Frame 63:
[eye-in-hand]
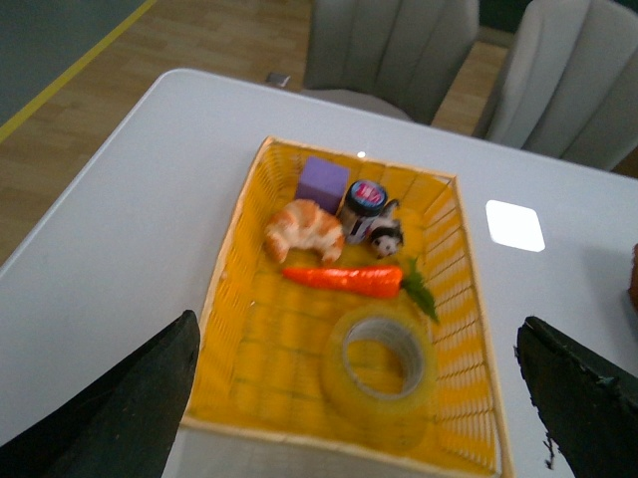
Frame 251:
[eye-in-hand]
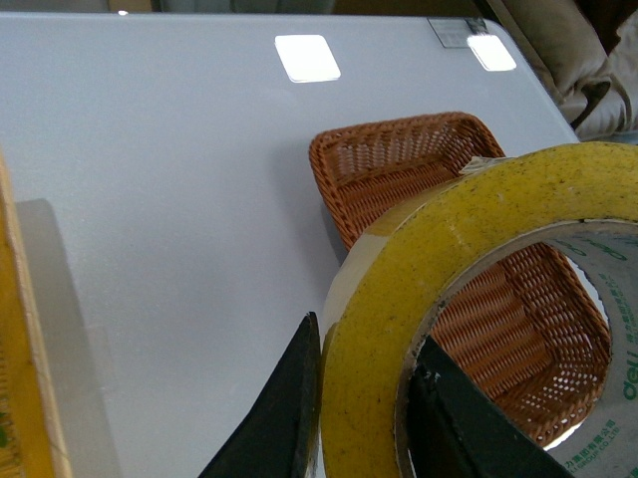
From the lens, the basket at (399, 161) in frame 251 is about 0.483 m away.
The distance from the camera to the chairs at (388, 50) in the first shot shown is 1.187 m.
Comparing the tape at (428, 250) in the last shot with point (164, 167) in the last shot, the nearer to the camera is the tape at (428, 250) in the last shot.
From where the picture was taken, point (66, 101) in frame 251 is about 0.428 m away.
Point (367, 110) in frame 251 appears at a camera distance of 0.555 m.
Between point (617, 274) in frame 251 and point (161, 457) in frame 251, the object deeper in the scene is point (161, 457) in frame 251.
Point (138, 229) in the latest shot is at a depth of 0.391 m.
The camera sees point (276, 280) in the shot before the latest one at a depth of 0.465 m.
